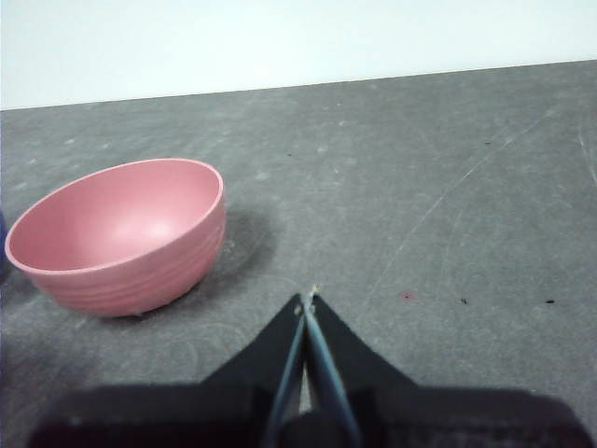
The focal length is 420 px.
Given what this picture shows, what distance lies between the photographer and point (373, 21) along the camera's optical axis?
27.36 inches

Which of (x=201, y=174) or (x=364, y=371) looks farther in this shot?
(x=201, y=174)

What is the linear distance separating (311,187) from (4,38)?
2.450 feet

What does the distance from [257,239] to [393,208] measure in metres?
0.127

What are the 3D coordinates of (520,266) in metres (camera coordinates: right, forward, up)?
(0.154, 0.304, -0.032)

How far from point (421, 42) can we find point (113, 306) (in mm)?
640

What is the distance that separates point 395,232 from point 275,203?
0.129m

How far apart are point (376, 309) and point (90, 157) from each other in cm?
48.7

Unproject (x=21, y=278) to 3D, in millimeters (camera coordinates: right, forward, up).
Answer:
(-250, 372, -49)

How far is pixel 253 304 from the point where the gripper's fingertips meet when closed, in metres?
0.182

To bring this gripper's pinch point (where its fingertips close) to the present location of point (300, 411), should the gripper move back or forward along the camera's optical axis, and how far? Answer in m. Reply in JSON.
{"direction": "forward", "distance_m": 0.073}

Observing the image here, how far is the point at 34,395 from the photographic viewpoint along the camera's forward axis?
264 millimetres

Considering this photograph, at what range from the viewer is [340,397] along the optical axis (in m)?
0.079

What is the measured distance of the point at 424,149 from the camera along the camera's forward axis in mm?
479

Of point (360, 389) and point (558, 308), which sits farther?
point (558, 308)

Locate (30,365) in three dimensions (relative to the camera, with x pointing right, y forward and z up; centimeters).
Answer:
(-18.6, 28.5, -9.7)

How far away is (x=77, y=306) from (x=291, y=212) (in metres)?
0.200

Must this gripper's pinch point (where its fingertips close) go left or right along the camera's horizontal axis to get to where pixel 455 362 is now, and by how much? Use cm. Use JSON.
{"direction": "right", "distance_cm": 8.7}

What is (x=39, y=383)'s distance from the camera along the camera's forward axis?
0.271 meters

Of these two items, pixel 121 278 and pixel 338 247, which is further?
pixel 338 247

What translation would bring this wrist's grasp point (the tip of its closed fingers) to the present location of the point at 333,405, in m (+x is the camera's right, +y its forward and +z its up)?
(0.006, -0.049, -0.011)

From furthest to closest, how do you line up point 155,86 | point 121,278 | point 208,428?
point 155,86 → point 121,278 → point 208,428

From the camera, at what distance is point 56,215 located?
33.3 cm

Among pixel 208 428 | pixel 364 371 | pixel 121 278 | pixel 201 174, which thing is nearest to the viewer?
pixel 208 428

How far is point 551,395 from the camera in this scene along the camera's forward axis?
22.2 cm

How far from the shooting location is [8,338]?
310 millimetres

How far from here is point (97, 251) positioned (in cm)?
35.0
